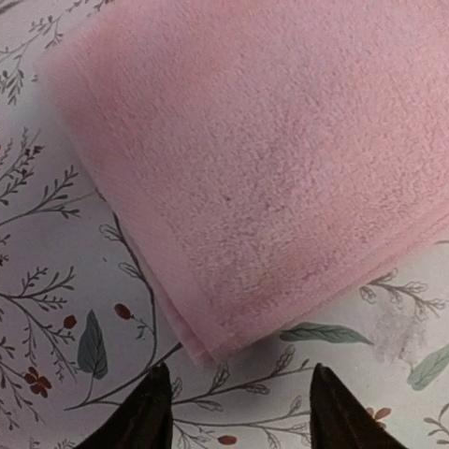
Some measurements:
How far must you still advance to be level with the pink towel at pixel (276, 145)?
That'd be 5.4 centimetres.
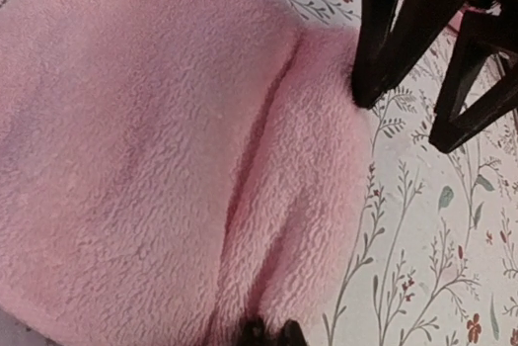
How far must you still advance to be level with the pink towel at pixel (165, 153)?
That'd be 2.7 centimetres.
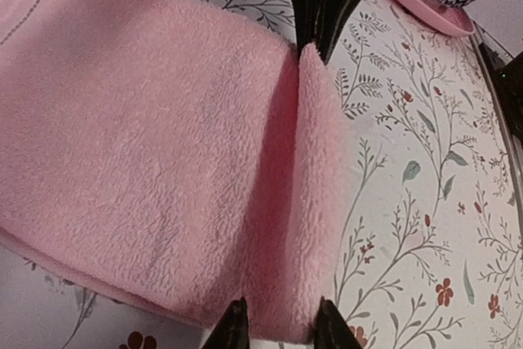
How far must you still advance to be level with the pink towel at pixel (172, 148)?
That'd be 5.1 centimetres.
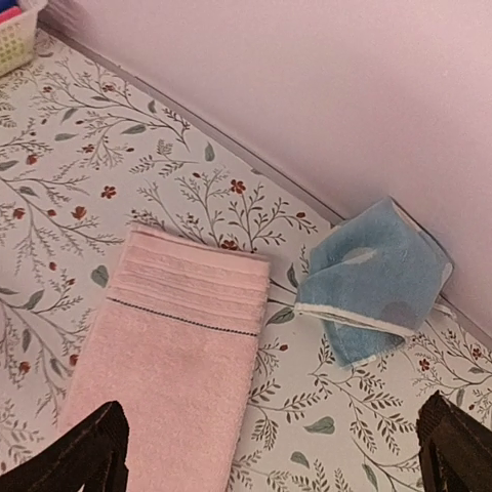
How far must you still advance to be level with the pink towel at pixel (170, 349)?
That'd be 17.2 centimetres.
